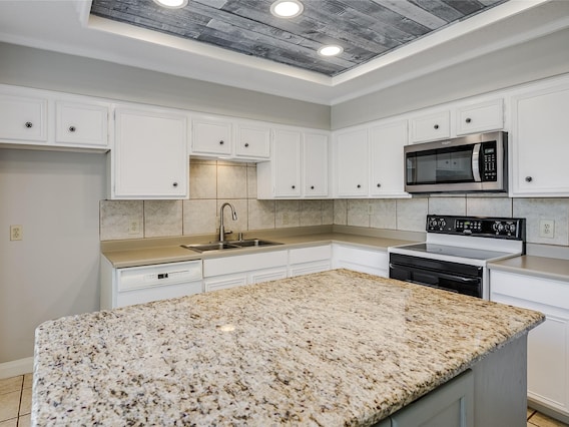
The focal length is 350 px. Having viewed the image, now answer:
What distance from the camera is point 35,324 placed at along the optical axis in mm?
2564

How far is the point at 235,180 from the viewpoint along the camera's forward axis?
3.48 metres

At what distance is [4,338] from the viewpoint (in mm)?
2463

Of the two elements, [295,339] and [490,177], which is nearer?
[295,339]

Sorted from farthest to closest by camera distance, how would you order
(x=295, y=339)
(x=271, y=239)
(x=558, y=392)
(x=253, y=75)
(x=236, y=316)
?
(x=271, y=239)
(x=253, y=75)
(x=558, y=392)
(x=236, y=316)
(x=295, y=339)

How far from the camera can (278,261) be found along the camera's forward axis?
3.10 metres

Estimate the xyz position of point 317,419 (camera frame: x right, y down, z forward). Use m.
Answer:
(0.06, 0.38, 0.66)

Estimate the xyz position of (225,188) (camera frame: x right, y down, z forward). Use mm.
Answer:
(-571, -238, 3414)

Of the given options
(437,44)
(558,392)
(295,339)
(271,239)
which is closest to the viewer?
(295,339)

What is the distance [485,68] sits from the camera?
99.6 inches

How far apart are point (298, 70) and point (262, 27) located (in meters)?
0.79

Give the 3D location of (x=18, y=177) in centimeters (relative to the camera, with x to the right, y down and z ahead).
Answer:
(-191, -26, 247)

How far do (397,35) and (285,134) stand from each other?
1341mm

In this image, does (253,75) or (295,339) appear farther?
(253,75)

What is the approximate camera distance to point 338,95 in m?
3.58

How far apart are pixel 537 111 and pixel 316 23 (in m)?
1.51

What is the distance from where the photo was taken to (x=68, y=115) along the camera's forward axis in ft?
7.77

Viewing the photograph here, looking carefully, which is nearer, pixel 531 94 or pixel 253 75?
pixel 531 94

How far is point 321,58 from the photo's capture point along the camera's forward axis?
2836 millimetres

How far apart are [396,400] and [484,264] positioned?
1852 millimetres

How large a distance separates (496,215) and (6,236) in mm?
3620

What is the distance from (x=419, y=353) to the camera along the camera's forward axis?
94 cm

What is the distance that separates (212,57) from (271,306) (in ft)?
6.55
